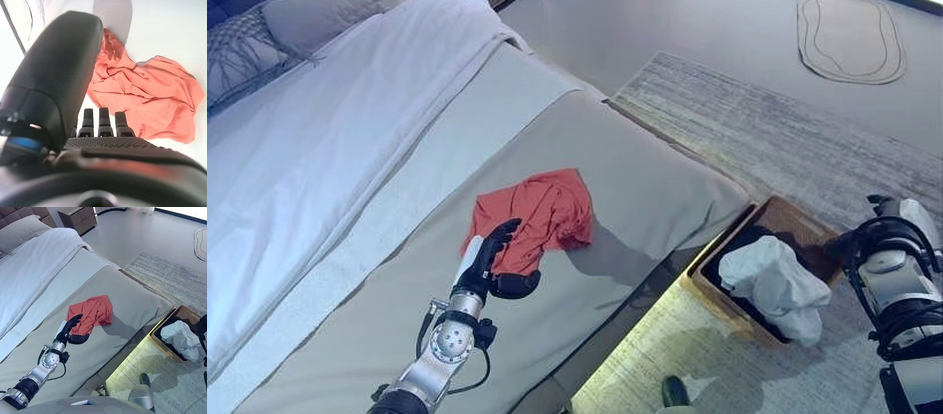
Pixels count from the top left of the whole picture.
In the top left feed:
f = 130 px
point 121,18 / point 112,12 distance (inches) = 1.3
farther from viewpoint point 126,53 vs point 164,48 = point 126,53
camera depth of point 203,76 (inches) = 10.1
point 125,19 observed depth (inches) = 12.1
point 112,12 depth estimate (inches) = 12.7
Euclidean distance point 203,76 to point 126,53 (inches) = 6.2
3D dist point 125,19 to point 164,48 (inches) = 4.4
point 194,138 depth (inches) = 12.5
